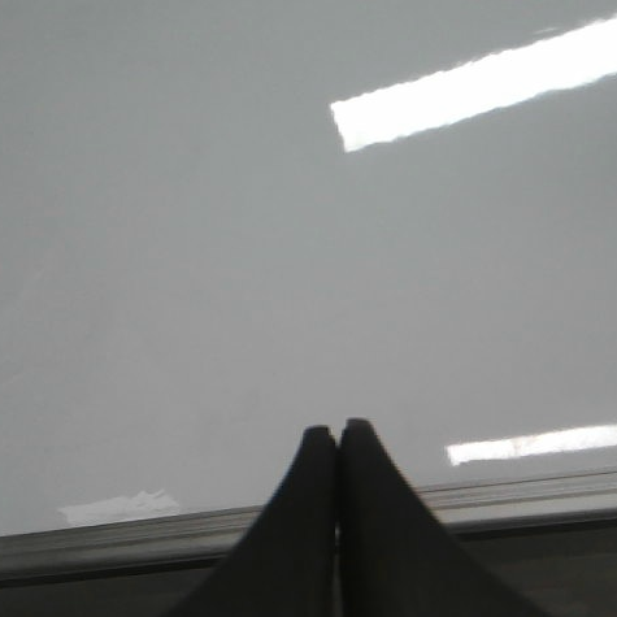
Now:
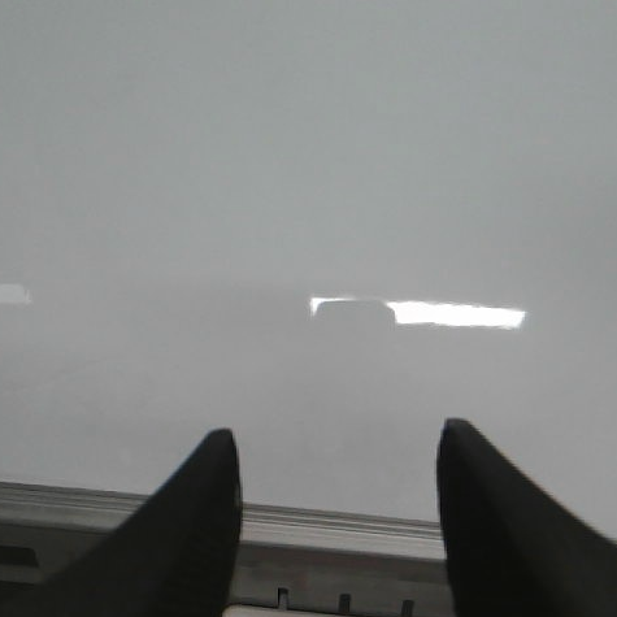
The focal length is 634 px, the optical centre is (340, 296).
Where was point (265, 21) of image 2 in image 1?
[296, 71]
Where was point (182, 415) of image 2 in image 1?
[285, 417]
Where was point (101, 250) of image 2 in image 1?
[194, 287]
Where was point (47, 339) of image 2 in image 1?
[158, 376]
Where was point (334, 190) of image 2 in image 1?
[381, 182]
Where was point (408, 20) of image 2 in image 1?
[412, 32]
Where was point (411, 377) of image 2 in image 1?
[495, 329]
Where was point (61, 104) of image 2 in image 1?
[148, 182]
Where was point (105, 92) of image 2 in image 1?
[180, 163]
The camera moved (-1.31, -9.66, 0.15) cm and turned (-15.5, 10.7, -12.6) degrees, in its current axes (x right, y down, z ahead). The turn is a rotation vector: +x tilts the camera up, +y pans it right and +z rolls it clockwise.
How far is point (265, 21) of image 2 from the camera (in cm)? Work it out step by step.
In image 1: (296, 71)
Lens distortion: small
Corrected for the turn = (296, 71) rotated by (15.5, -10.7, 12.6) degrees = (239, -177)
Disparity in y = -177 − 21 = -198 px
Pixels from centre = -177 − 296 = -473 px
Depth = (focal length × move down − pixels from centre × move ahead) ÷ disparity = (634 × (-9.66) − (-473) × 0.15) ÷ (-198) = (-6124.44 − (-70.95)) ÷ (-198) = -6053.49 ÷ (-198) = 30.6 cm
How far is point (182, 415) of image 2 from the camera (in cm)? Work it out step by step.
In image 1: (285, 417)
Lens distortion: small
Corrected for the turn = (285, 417) rotated by (15.5, -10.7, 12.6) degrees = (157, 217)
Disparity in y = 217 − 415 = -198 px
Pixels from centre = 217 − 296 = -79 px
Depth = (focal length × move down − pixels from centre × move ahead) ÷ disparity = (634 × (-9.66) − (-79) × 0.15) ÷ (-198) = (-6124.44 − (-11.85)) ÷ (-198) = -6112.59 ÷ (-198) = 30.9 cm
